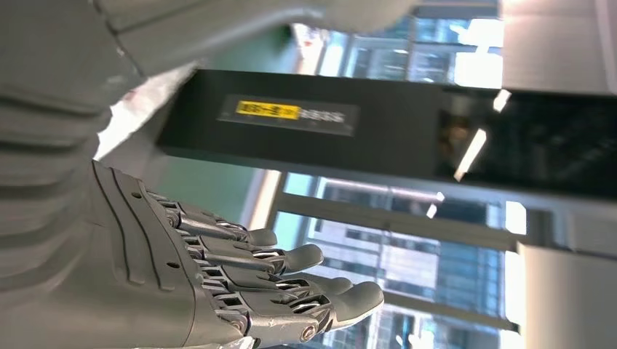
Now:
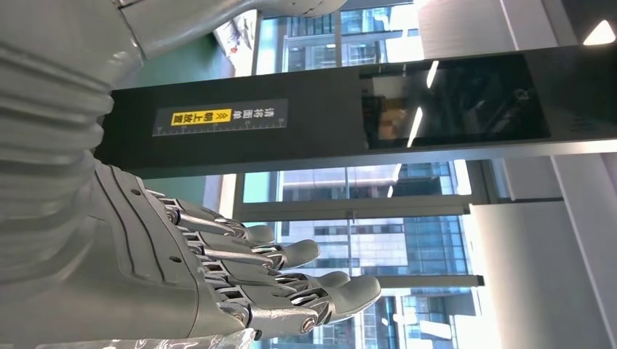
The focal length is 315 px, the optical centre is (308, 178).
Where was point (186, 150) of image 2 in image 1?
[247, 140]
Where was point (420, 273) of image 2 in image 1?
[447, 300]
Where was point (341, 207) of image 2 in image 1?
[378, 217]
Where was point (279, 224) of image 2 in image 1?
[313, 220]
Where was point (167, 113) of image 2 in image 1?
[235, 99]
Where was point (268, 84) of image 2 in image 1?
[344, 88]
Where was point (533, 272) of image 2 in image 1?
[577, 332]
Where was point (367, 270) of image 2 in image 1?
[391, 284]
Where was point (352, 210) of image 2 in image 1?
[389, 222]
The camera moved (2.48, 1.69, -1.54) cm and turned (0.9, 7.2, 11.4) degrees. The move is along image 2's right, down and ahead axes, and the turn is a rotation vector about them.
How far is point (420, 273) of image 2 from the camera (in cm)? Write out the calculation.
In image 1: (447, 300)
Lens distortion: small
Without the rotation = (447, 300) rotated by (-0.9, -7.2, -11.4) degrees = (423, 275)
Shift in x = 423 - 420 = 3 px, too small to triangulate
Estimated depth ≈ 216.9 cm
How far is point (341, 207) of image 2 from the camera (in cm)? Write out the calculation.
In image 1: (378, 217)
Lens distortion: small
Without the rotation = (378, 217) rotated by (-0.9, -7.2, -11.4) degrees = (344, 211)
Shift in y = 211 - 207 = 4 px, too small to triangulate
Estimated depth ≈ 238.5 cm
